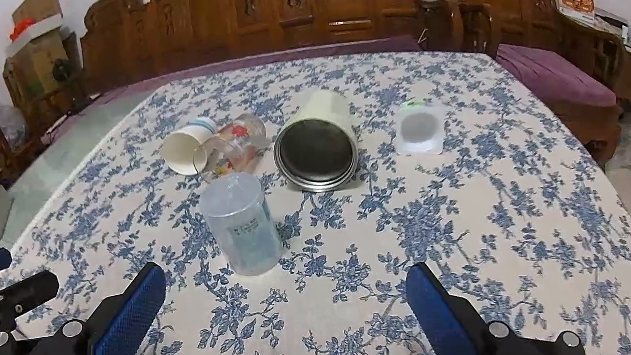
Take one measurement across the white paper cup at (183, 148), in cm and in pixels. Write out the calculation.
Physical size ≈ 9.0 cm
Edge pixels: (173, 170), (198, 117)
Apparent size = √((198 - 173)² + (170 - 117)²) = 59 px
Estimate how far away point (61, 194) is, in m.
0.481
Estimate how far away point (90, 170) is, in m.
0.524
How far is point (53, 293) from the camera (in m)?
0.137
